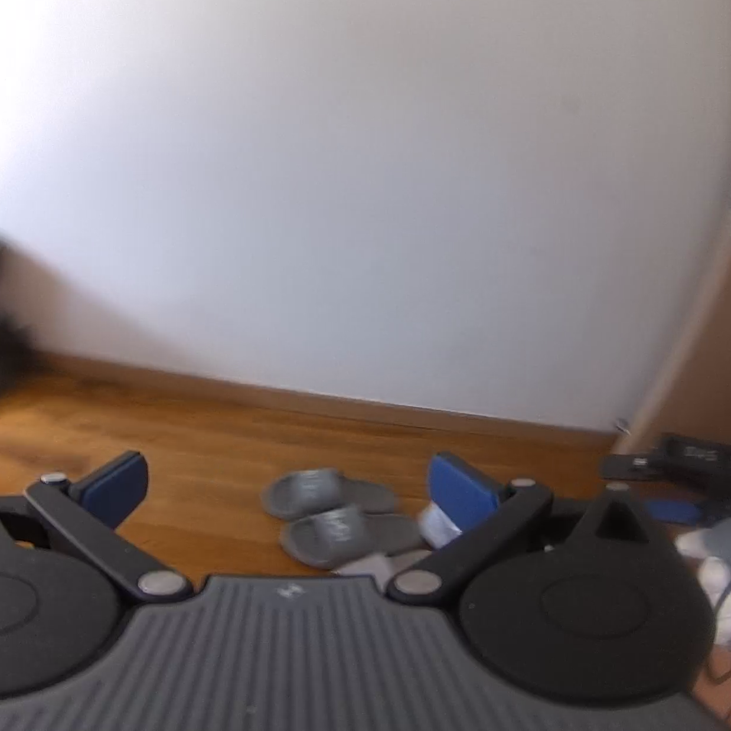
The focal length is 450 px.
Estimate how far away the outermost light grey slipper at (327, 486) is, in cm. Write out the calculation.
Real size ≈ 7.3 cm
Opposite edges: (326, 467), (329, 509)
Size in pixels = sqrt((329 - 326)^2 + (509 - 467)^2) = 42 px
Distance = focal length * real size / size in pixels = 450 * 7.3 / 42 = 78.2 cm
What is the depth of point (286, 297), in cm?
85.7
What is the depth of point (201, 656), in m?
0.05
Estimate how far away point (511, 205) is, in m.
0.75
